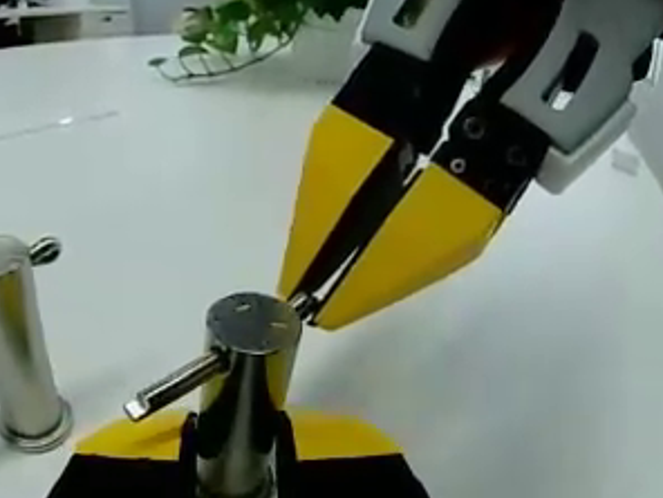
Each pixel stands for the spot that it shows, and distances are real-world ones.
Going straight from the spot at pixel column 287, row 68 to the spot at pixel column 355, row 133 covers 69 centimetres.
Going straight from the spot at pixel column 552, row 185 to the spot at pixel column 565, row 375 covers 13 centimetres.
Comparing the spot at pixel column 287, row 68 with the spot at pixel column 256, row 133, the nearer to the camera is the spot at pixel column 256, row 133.
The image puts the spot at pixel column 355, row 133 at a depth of 11 centimetres.
